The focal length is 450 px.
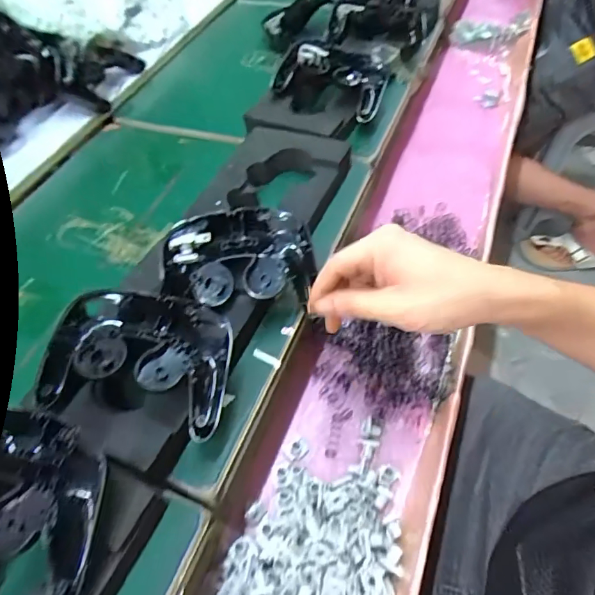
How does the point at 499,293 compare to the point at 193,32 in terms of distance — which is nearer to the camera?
the point at 499,293

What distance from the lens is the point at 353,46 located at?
2.047 feet

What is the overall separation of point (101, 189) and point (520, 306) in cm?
49.4

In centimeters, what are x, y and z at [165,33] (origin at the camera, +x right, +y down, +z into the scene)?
(-23.6, -47.2, 79.7)

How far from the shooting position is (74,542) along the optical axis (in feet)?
0.898

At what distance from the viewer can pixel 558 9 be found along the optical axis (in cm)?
104.3

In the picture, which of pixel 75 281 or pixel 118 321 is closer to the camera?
pixel 118 321

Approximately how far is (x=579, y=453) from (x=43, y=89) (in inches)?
31.66

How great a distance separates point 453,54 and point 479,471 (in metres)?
0.764

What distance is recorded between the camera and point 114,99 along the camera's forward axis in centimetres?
67.5

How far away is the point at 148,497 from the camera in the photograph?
300mm

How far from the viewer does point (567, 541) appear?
0.361 meters

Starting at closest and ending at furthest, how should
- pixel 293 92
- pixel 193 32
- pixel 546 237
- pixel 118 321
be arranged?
1. pixel 118 321
2. pixel 293 92
3. pixel 193 32
4. pixel 546 237

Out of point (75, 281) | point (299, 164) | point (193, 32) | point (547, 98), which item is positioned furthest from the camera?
point (547, 98)

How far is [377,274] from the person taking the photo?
1.056 ft

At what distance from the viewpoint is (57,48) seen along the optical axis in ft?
2.163

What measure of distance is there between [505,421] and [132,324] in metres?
0.403

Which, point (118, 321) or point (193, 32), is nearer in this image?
point (118, 321)

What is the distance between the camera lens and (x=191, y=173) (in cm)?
56.6

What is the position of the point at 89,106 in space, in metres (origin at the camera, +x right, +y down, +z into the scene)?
(-0.301, -0.276, 0.642)

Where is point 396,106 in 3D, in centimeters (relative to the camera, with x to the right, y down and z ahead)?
(13.7, -26.5, 61.6)

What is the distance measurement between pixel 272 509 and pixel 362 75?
0.528 metres

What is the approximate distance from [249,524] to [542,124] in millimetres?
1116
